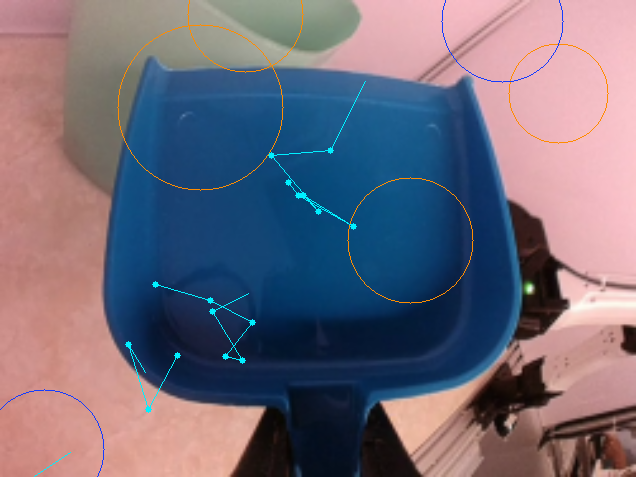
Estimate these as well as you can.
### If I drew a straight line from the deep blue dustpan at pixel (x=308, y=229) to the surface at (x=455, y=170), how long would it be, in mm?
57

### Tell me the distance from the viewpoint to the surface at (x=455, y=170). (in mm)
118

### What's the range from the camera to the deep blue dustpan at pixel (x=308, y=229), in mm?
111

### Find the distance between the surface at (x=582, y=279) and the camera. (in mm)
311

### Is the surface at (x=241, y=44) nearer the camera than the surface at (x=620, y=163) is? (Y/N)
Y

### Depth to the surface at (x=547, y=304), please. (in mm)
301

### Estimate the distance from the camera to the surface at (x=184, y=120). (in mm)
113

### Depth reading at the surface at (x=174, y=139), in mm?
112

